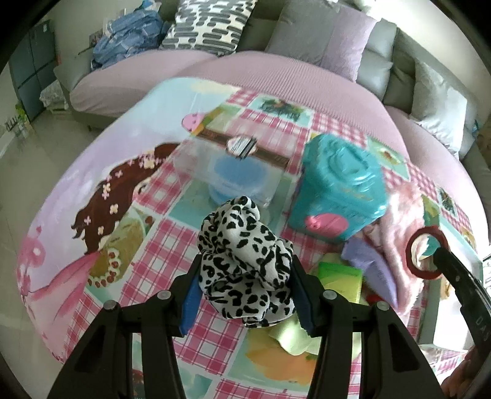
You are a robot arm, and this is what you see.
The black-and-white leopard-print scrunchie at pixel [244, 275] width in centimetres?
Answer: About 4.8 cm.
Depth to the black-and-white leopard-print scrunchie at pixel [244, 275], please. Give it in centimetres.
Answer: About 9.4 cm.
